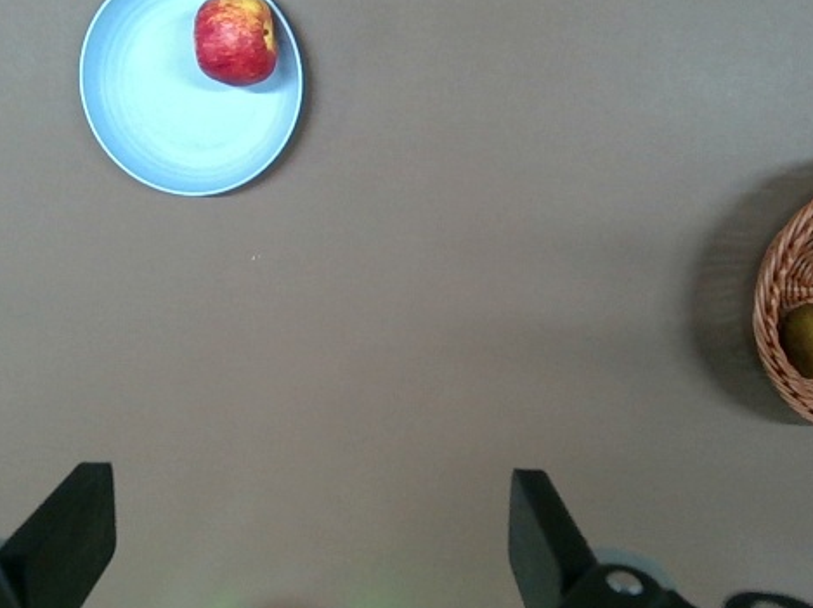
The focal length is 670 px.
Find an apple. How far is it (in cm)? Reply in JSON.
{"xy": [233, 30], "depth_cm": 53.4}
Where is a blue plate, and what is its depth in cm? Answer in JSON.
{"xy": [189, 134], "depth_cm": 61.1}
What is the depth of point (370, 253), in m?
0.628
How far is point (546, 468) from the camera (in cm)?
65.6
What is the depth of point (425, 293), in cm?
63.2
